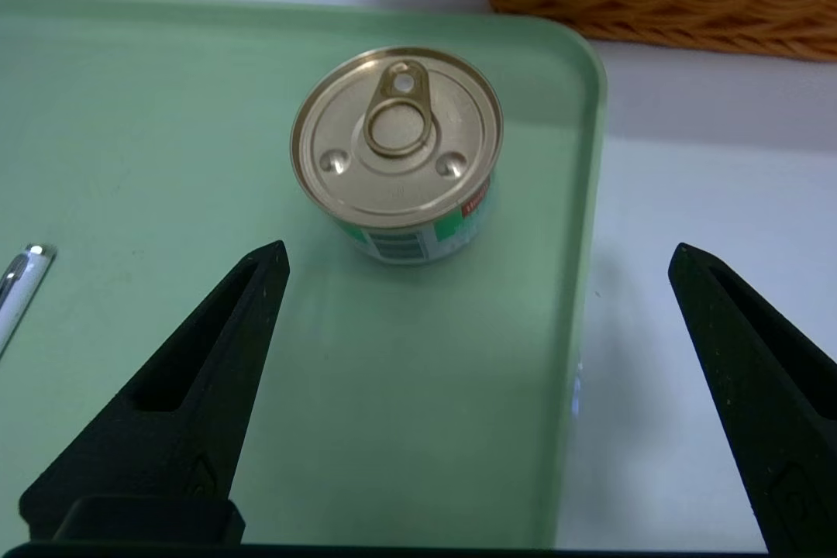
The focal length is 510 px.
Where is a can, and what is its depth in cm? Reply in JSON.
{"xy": [396, 130], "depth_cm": 15.6}
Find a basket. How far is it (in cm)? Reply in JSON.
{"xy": [813, 29], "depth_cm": 18.3}
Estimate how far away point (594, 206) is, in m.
0.186
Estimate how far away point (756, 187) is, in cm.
19.4
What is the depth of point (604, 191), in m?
0.199
